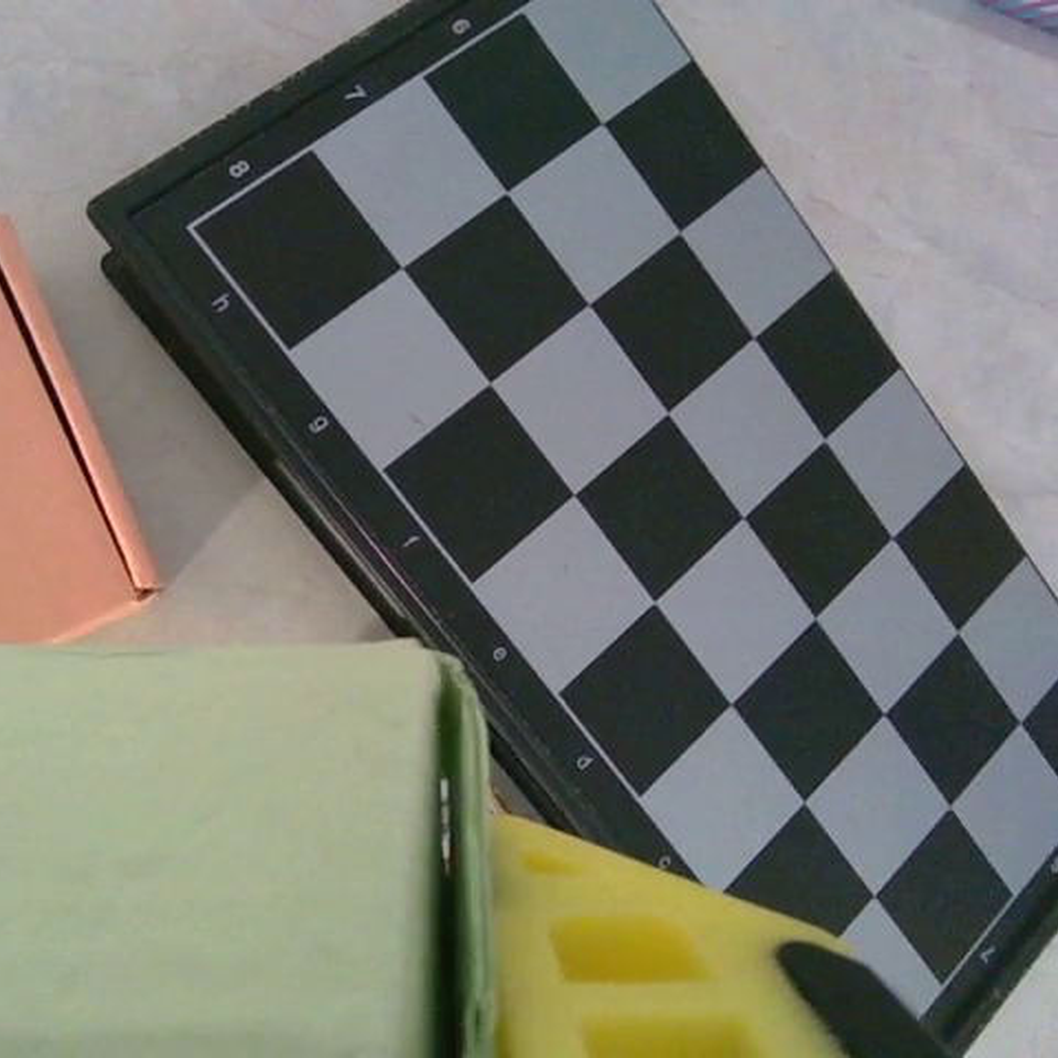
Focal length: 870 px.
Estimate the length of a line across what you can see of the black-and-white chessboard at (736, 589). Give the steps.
Physical size ≈ 35.3 cm
Edge pixels: (322, 64), (1028, 959)
Size in the image = sqrt((1028 - 322)^2 + (959 - 64)^2) = 1140 px
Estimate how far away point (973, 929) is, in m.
0.277
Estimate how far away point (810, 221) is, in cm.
32.6
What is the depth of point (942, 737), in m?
0.278
